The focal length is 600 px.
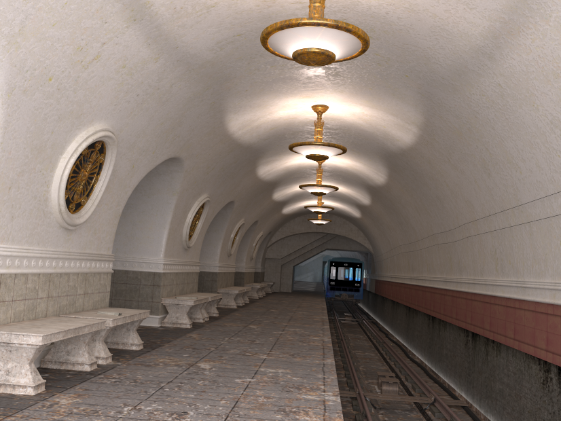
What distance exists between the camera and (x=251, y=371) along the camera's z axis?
6.80m

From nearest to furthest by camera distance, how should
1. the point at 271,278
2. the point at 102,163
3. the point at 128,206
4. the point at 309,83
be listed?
1. the point at 102,163
2. the point at 309,83
3. the point at 128,206
4. the point at 271,278

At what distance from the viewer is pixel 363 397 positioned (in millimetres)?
9714

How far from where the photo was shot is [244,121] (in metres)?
10.3

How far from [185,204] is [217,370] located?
5.35 m

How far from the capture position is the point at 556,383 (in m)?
7.03

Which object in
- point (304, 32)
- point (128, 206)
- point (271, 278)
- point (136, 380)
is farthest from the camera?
point (271, 278)

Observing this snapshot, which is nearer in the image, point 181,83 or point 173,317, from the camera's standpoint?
point 181,83

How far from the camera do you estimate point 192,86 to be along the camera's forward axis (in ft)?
25.5

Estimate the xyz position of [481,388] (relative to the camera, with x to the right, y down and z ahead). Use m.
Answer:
(3.39, 3.01, 10.20)

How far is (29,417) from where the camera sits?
169 inches

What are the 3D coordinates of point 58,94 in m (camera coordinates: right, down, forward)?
(-2.04, -1.07, 5.52)

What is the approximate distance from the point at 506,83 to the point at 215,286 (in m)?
11.9

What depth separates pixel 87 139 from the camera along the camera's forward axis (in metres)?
6.37

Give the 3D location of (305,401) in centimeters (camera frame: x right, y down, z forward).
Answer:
(22, 172, 543)

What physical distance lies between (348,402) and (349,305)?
100ft

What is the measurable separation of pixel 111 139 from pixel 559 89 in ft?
15.4

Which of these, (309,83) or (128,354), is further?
(309,83)

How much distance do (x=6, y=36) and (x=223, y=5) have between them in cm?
235

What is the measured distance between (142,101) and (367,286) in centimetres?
2863

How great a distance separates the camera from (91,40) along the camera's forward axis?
537 centimetres

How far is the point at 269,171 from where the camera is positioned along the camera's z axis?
15.5m
